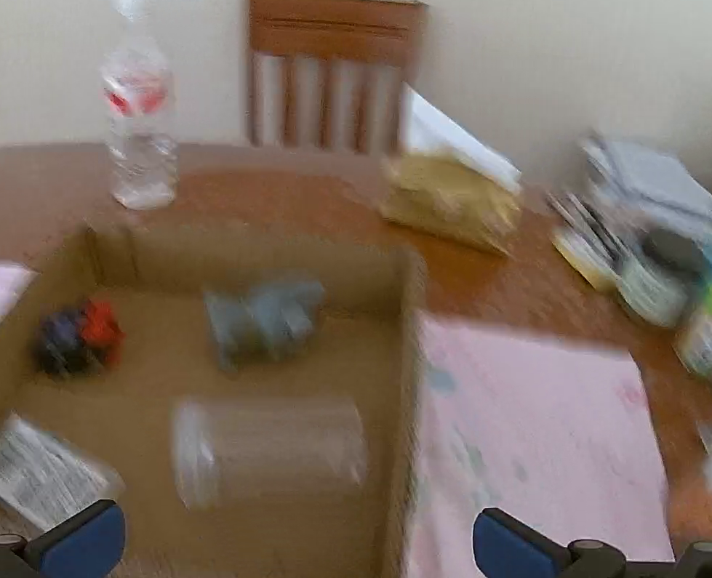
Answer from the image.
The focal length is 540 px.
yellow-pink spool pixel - No yellow-pink spool visible.
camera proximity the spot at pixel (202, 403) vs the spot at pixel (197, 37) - The spot at pixel (202, 403).
